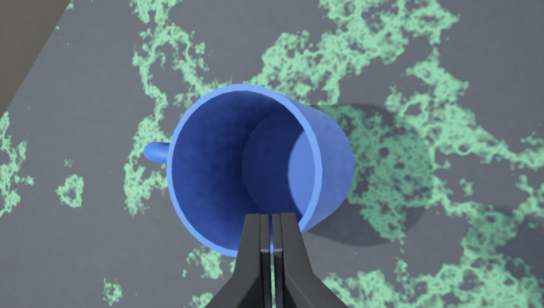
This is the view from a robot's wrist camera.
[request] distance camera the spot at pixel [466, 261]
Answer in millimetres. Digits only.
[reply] 199
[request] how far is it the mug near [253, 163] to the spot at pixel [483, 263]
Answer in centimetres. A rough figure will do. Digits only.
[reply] 15
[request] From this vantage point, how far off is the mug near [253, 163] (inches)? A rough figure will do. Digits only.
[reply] 10
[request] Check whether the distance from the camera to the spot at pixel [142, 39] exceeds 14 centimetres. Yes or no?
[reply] yes
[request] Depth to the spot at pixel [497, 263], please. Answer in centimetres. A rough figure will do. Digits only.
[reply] 19
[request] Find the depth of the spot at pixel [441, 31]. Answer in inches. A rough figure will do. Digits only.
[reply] 8
